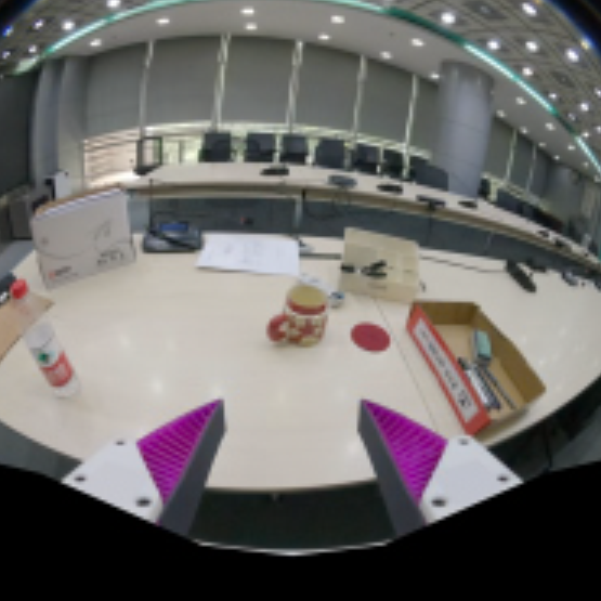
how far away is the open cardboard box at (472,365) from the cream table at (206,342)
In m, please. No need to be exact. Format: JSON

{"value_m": 0.6}

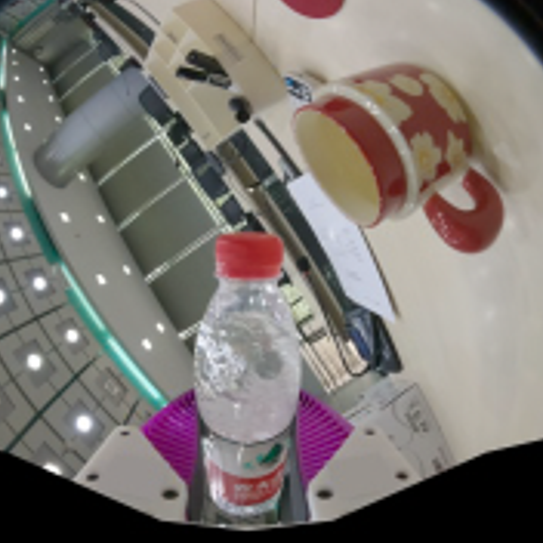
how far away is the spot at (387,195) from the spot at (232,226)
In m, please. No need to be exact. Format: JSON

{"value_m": 4.9}

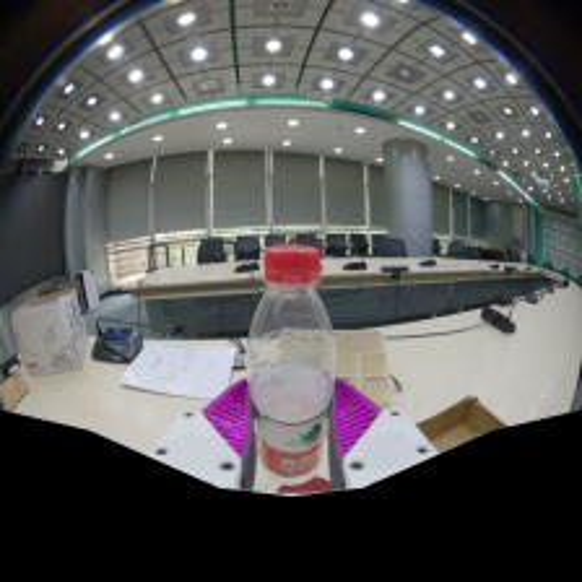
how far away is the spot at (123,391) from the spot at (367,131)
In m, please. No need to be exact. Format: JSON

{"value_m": 4.6}

